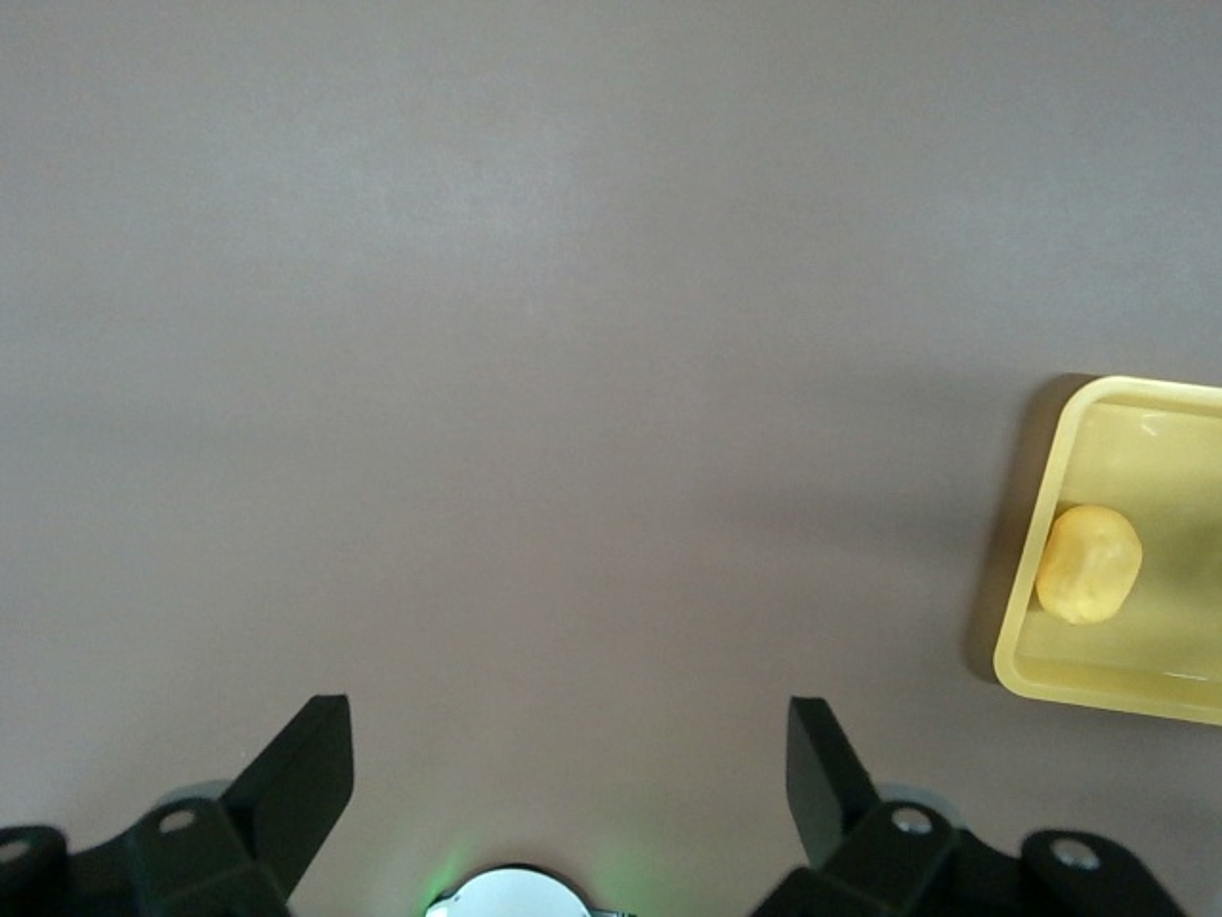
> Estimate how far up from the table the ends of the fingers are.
The drop is 0.415 meters.
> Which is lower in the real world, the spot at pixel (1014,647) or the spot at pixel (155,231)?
It's the spot at pixel (155,231).
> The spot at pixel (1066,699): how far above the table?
It's 0.018 meters up.
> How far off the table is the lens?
It's 0.558 meters up.
